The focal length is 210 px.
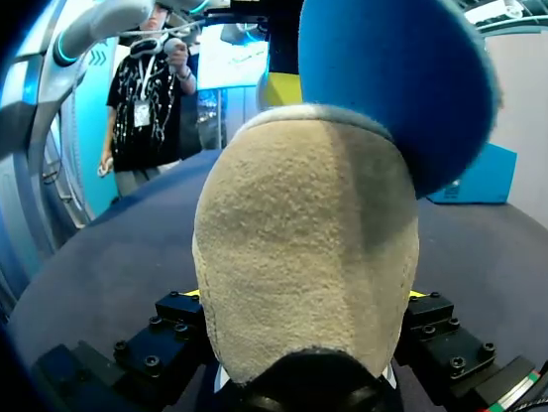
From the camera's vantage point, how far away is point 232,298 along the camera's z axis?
2.09 inches

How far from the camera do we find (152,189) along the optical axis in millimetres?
420

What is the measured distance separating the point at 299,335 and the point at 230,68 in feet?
6.303

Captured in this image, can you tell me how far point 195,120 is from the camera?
203.0 cm

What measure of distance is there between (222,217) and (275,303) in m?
0.026

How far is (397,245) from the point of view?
1.96 inches

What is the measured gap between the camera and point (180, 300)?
8.0 cm

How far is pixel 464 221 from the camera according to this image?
235 mm

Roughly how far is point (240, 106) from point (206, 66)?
57.3 centimetres

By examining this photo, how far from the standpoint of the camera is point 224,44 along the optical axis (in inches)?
54.45

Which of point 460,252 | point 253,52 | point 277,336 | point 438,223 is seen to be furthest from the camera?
point 253,52

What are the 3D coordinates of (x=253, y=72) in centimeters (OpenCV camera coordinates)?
(-21.6, -111.8, 151.1)

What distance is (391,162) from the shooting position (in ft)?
0.158

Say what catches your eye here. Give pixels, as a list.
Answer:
- blue insole [401,70]

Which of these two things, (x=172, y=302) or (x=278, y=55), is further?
(x=278, y=55)

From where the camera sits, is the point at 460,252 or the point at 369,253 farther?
the point at 460,252

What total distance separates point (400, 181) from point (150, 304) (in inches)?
7.58

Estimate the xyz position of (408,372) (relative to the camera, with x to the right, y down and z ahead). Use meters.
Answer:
(0.078, 0.106, 0.078)
